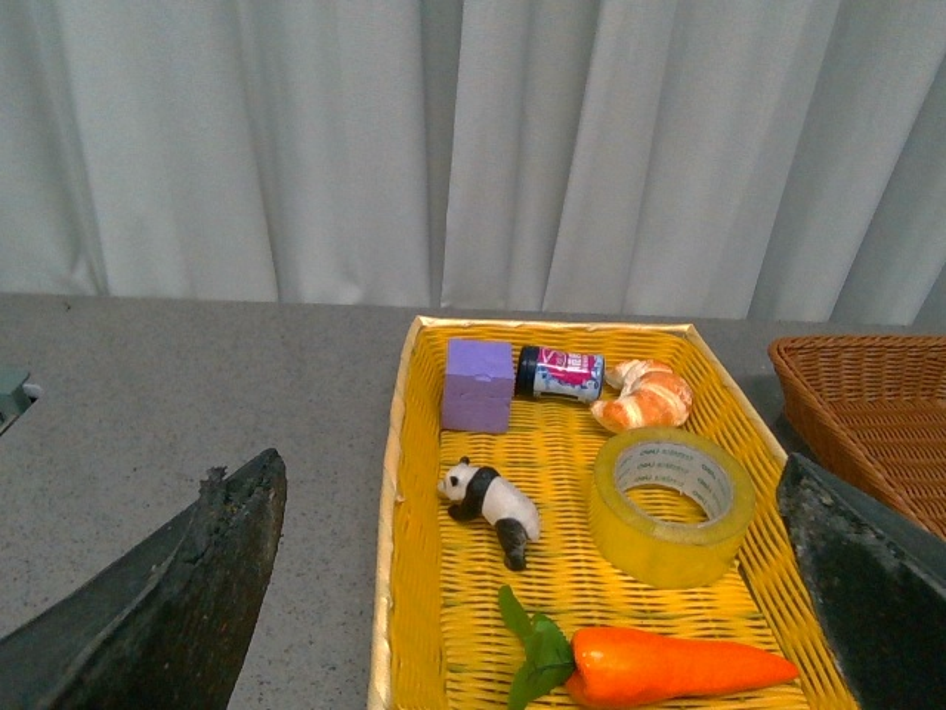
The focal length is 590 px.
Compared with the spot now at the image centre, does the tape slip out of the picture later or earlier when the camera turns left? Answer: earlier
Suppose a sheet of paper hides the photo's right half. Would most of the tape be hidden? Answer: yes
